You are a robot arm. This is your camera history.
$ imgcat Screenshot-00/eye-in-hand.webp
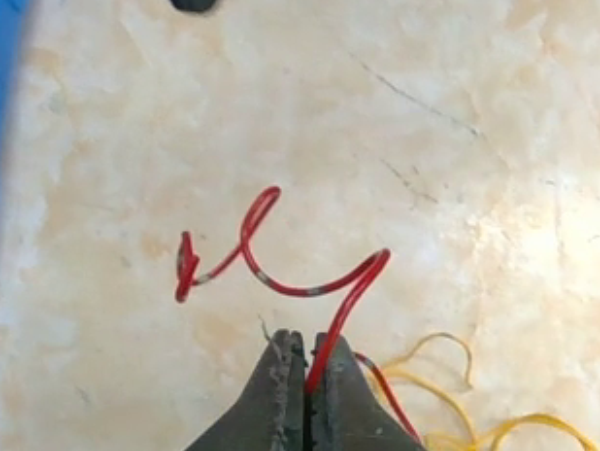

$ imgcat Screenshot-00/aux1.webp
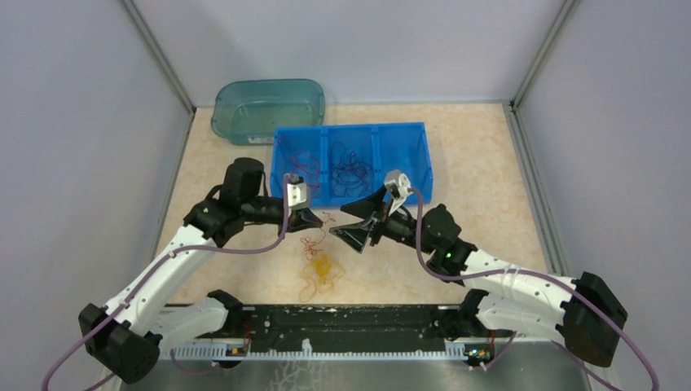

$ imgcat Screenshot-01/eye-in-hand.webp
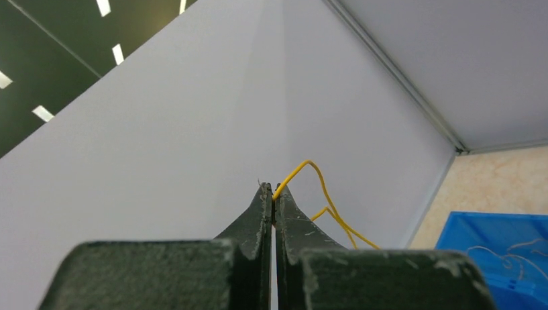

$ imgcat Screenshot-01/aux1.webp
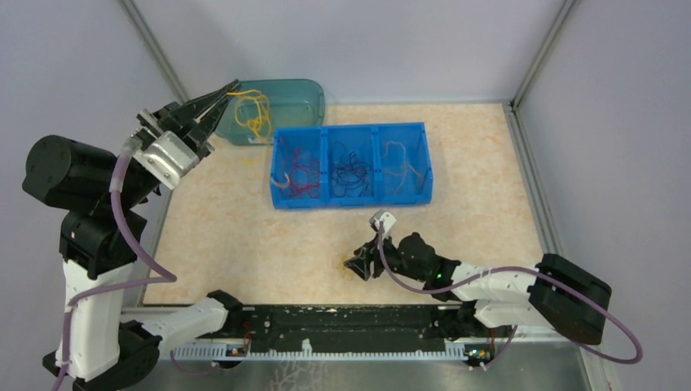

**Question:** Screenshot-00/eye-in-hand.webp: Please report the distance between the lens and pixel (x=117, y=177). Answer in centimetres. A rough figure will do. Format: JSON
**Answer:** {"estimate_cm": 39}

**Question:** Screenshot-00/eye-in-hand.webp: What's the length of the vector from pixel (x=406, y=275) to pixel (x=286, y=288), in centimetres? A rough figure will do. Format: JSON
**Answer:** {"estimate_cm": 5}

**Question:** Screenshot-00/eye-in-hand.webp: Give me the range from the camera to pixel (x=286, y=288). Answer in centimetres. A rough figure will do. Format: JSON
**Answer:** {"estimate_cm": 37}

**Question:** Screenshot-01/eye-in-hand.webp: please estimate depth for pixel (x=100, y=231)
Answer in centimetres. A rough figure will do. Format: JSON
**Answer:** {"estimate_cm": 63}

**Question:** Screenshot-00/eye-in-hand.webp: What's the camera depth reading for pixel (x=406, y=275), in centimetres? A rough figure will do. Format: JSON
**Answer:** {"estimate_cm": 37}

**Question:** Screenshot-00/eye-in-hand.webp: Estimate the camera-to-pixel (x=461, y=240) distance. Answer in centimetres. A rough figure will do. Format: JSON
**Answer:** {"estimate_cm": 38}

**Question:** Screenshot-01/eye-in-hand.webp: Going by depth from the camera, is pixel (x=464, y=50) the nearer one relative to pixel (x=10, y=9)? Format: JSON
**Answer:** {"estimate": true}

